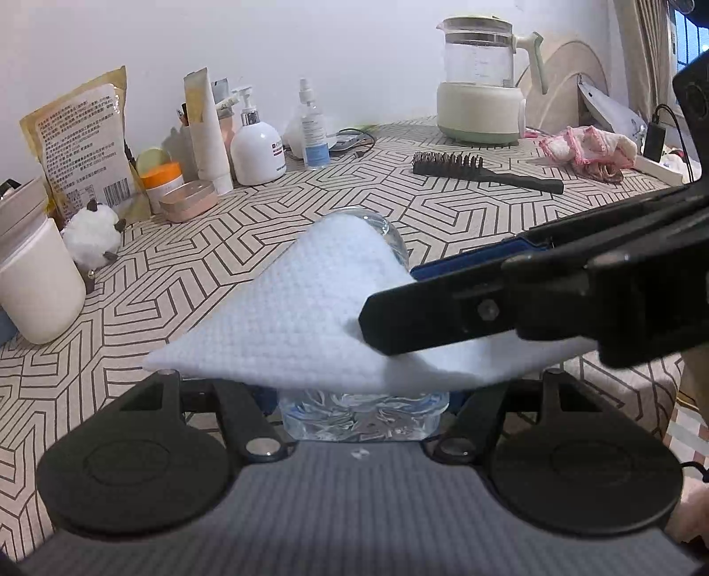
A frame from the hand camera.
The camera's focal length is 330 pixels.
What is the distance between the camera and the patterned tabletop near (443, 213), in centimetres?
Roughly 32.2 centimetres
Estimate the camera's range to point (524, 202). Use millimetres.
Roughly 330 millimetres
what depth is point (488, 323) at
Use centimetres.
Roughly 7.5 centimetres
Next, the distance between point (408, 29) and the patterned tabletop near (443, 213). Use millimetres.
Roughly 577 millimetres
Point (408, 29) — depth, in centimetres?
Roughly 60.2 centimetres
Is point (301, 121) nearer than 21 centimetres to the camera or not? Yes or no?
No
